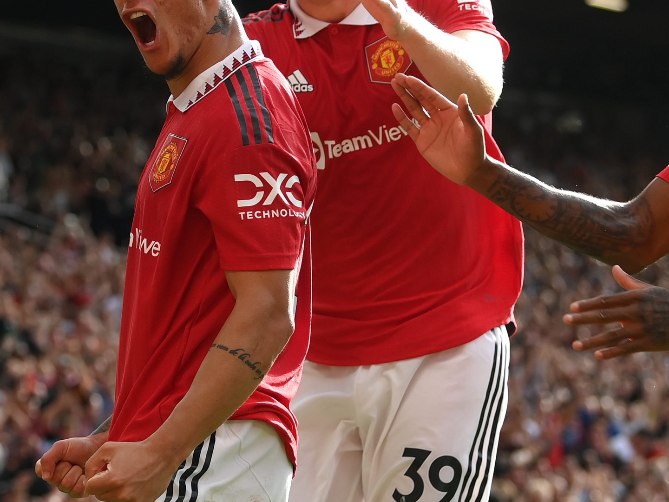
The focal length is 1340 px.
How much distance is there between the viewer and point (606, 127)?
32.3m

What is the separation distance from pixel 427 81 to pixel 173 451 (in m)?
1.42

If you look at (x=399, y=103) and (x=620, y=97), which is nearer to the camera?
(x=399, y=103)

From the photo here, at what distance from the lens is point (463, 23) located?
404 cm

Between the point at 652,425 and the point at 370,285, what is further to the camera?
the point at 652,425

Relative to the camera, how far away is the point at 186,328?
3.23 meters

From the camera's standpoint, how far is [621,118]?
32.7m

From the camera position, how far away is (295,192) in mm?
3166

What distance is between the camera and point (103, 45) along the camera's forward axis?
2699 cm

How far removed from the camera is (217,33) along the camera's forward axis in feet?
11.3

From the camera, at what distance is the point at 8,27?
25672 mm

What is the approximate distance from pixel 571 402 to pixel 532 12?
1294cm

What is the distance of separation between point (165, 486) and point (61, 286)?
524 inches

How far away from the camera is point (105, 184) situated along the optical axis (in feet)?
65.7

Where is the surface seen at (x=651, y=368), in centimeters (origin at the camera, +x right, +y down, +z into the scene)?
(475, 177, 1997)

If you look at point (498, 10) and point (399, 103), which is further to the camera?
point (498, 10)

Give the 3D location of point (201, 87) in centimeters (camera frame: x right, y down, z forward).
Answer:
(-33, -40, 334)

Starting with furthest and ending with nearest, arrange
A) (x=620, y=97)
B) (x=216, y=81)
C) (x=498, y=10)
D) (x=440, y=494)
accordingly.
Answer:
(x=620, y=97), (x=498, y=10), (x=440, y=494), (x=216, y=81)

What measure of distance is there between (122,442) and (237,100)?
2.77 ft

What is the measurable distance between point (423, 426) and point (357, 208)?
69 cm

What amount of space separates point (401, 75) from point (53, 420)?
9.30 meters

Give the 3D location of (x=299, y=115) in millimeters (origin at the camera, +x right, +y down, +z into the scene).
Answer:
(-87, -341, 3389)

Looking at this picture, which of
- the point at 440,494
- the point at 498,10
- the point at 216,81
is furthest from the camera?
the point at 498,10
